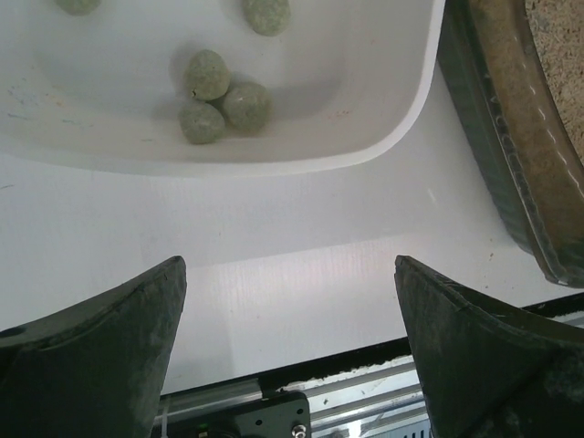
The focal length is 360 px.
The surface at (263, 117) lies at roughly 260 millimeters from the camera.
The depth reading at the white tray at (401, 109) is 226 millimeters.
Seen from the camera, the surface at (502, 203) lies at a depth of 337 millimeters.
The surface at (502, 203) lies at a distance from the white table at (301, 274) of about 204 millimeters.
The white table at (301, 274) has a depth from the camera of 316 millimeters.
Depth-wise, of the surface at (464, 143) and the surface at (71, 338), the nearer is the surface at (71, 338).
